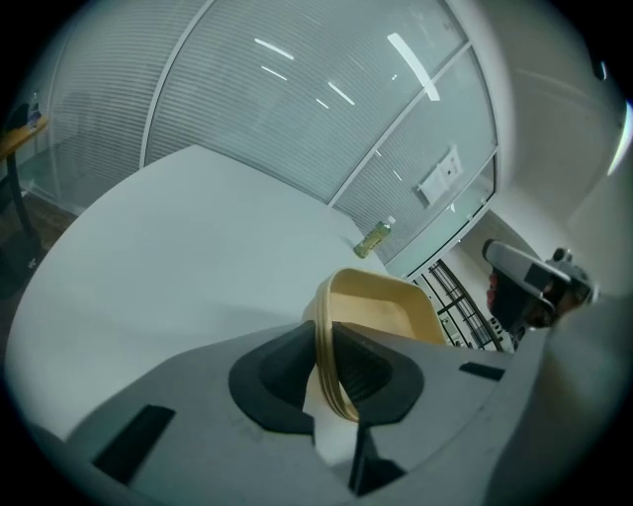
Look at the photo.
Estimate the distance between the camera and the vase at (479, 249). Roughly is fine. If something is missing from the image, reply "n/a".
n/a
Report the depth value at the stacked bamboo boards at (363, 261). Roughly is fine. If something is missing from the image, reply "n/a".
n/a
If I'm looking through this camera, how far away is the bottle at (374, 239)? Roughly is fine. If something is missing from the image, reply "n/a".
Around 58 cm
Measure the spot at pixel (436, 186) to the spot at pixel (317, 118), straight line. Roughly is fine.
Around 109 cm
What depth would a depth sensor at the camera report for the spot at pixel (227, 230)? Roughly is fine.
Around 31 cm
